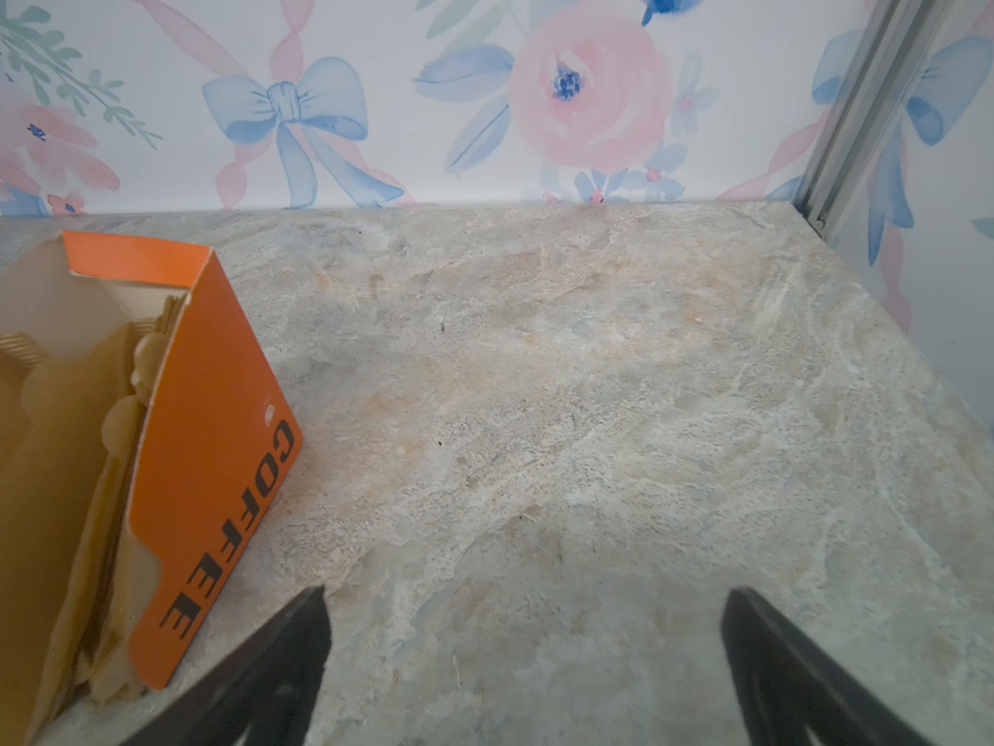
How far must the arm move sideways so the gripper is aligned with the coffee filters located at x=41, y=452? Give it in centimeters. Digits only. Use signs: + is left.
+15

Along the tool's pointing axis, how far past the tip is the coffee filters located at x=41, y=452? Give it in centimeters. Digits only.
4

